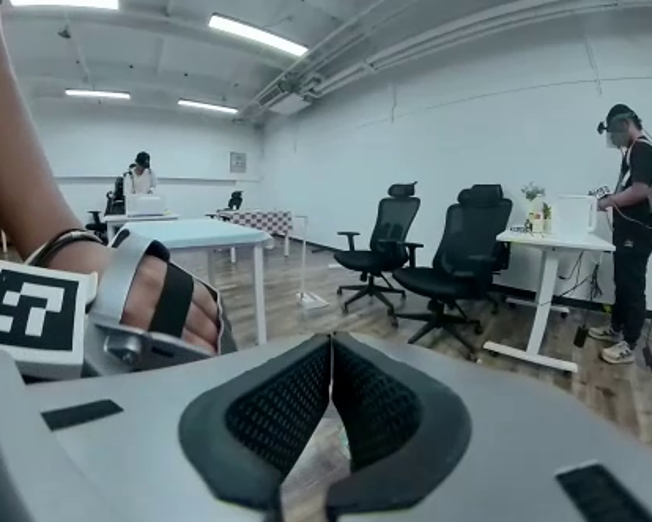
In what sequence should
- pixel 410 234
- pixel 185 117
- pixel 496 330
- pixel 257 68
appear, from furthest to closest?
pixel 185 117 → pixel 257 68 → pixel 410 234 → pixel 496 330

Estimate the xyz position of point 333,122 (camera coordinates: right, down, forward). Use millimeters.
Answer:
(117, -2458, 3769)

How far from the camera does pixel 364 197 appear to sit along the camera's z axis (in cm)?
349.4

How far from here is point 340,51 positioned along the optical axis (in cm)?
259.1

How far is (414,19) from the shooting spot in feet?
6.498

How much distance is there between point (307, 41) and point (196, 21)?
69.54 inches

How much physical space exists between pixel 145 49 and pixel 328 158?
3748mm

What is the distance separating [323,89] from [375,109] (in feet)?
3.106

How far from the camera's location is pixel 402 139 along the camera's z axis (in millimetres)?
2810

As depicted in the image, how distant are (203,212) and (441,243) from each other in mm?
5474

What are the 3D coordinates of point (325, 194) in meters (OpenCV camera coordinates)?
(-0.019, -1.200, 4.205)

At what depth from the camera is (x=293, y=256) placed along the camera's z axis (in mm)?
3948

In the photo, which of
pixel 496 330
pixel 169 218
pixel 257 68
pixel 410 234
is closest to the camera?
pixel 496 330

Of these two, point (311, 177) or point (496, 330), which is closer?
point (496, 330)

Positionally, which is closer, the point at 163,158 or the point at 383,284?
the point at 383,284

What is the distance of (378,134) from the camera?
3.088 m

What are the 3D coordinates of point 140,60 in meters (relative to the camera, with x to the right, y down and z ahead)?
(-3.333, -3.312, 2.621)

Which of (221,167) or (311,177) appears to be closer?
(311,177)

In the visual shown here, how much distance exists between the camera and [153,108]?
3.960 m

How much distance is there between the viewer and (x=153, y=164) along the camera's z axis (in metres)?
4.399

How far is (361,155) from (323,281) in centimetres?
204.4

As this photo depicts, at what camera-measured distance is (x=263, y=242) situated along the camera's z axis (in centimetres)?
134.5

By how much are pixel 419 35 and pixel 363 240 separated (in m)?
2.842
